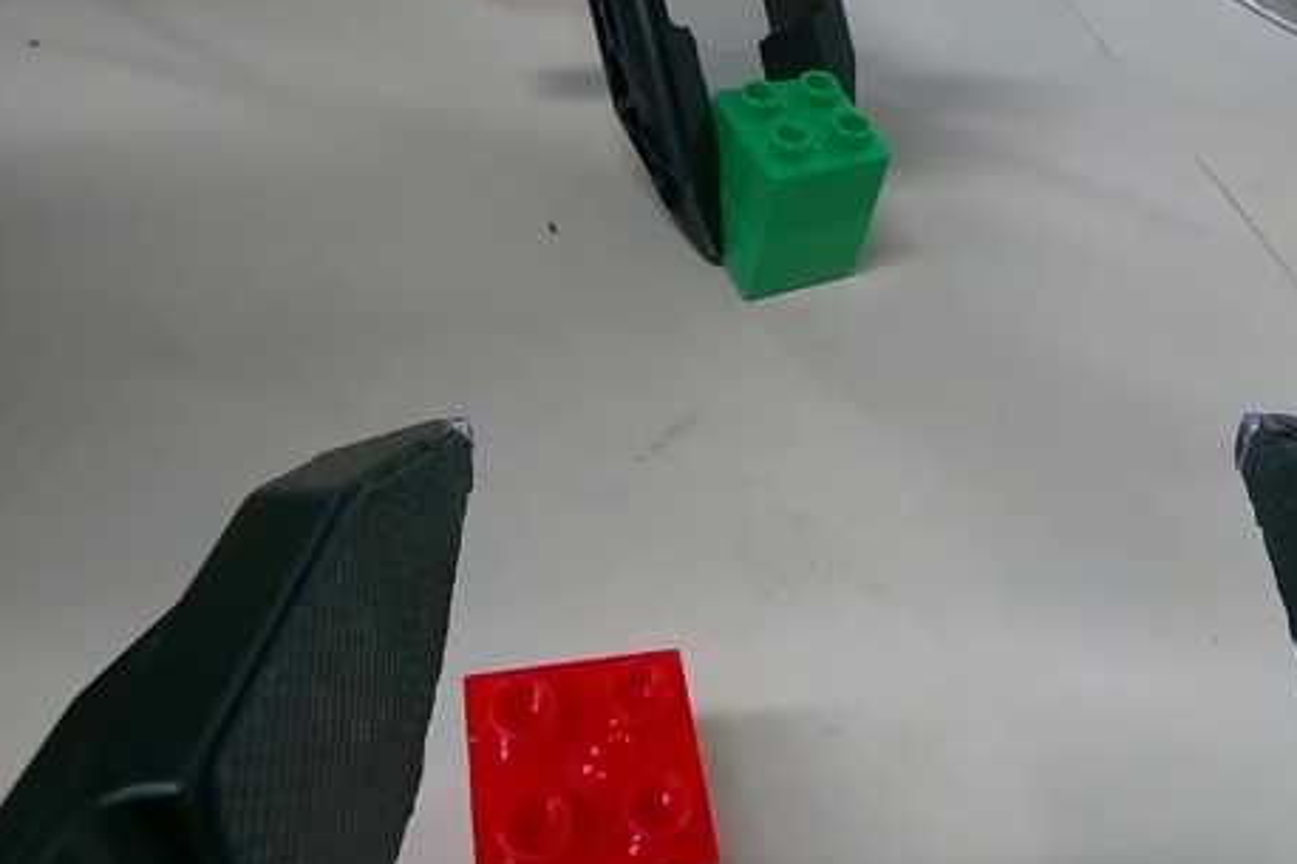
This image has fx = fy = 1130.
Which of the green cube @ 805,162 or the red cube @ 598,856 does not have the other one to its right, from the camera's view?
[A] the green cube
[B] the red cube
[A] the green cube
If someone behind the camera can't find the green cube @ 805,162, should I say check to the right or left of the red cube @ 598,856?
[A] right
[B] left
[A] right
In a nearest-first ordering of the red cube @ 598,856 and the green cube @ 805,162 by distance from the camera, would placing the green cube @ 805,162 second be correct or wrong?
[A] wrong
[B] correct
[B] correct
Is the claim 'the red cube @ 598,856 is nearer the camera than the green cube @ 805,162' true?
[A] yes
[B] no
[A] yes
